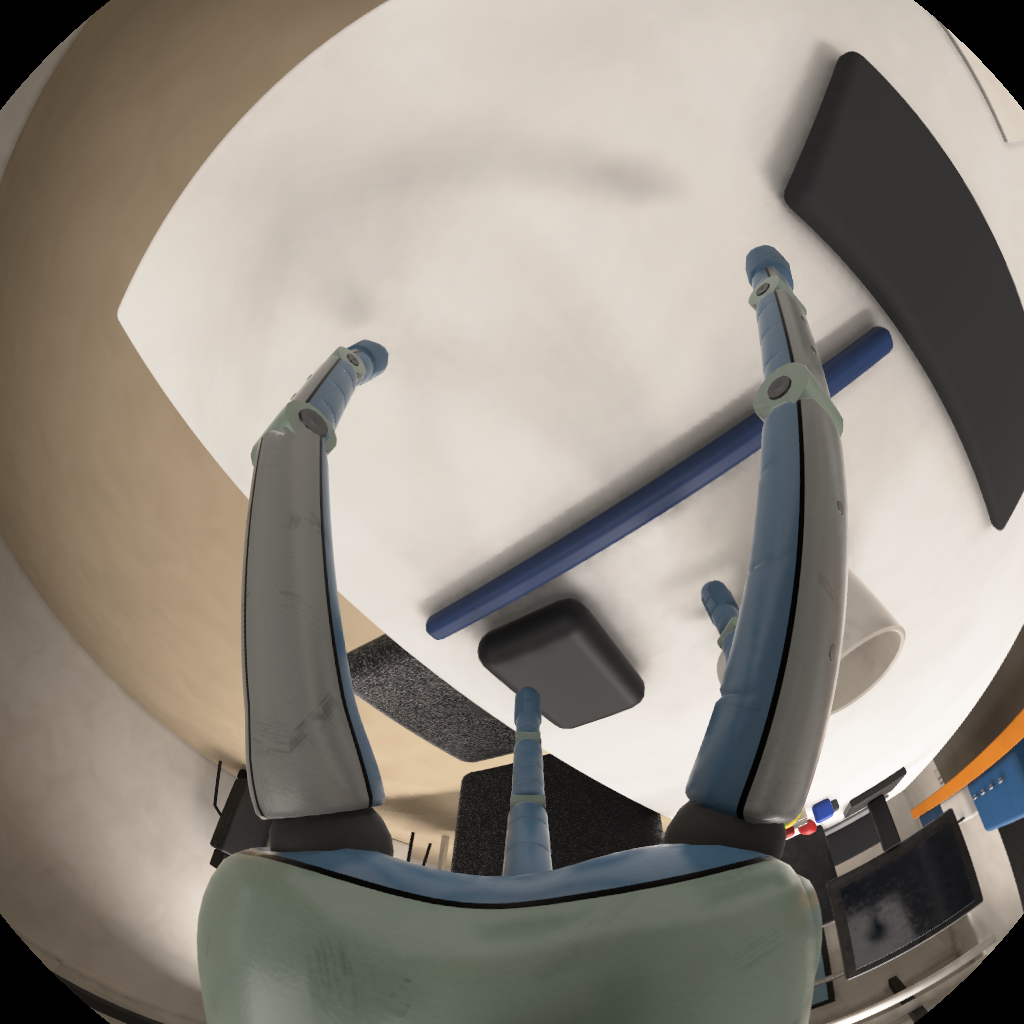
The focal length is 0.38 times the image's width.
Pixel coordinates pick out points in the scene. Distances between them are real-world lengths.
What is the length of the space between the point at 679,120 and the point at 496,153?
8.9 centimetres

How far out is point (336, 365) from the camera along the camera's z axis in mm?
96

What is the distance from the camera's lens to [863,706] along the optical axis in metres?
0.342

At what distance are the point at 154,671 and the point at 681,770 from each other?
10.886ft

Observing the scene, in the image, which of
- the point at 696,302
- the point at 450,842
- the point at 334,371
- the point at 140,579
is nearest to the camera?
the point at 334,371

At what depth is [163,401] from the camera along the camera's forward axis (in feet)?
3.025

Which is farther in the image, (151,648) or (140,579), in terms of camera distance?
(151,648)

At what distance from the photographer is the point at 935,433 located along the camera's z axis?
0.534 ft

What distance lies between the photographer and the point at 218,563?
1250 millimetres

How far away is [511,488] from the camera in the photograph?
0.202m

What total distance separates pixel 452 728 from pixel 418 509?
2.242 feet

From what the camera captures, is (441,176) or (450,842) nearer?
(441,176)

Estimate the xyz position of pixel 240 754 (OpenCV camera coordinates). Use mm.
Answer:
(-2374, 2120, 2386)

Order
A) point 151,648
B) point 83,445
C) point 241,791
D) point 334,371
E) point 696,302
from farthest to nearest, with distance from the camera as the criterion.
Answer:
point 241,791
point 151,648
point 83,445
point 696,302
point 334,371

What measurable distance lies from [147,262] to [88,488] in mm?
2089

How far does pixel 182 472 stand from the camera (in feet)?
3.458

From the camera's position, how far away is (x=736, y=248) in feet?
0.441

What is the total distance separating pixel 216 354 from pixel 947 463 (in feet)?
1.707

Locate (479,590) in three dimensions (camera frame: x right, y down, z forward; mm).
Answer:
(-19, 46, 227)

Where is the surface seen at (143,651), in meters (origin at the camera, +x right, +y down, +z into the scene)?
(-2.560, 0.969, 1.742)

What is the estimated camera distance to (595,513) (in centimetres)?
20.8

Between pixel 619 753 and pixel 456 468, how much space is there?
344 millimetres

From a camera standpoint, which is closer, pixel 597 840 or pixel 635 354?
pixel 635 354
